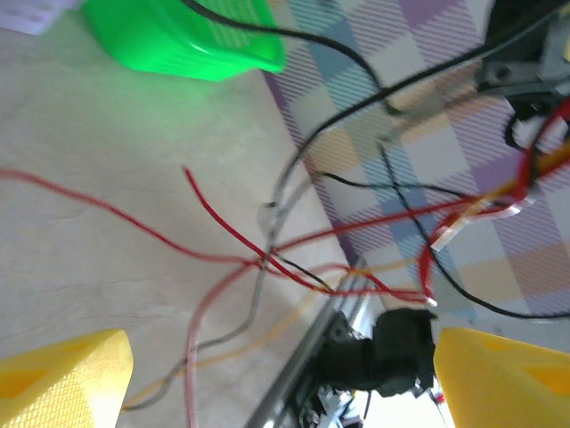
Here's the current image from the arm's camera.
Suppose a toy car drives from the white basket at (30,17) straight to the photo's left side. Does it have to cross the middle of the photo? no
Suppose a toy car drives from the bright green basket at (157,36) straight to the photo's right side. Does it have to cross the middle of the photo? yes
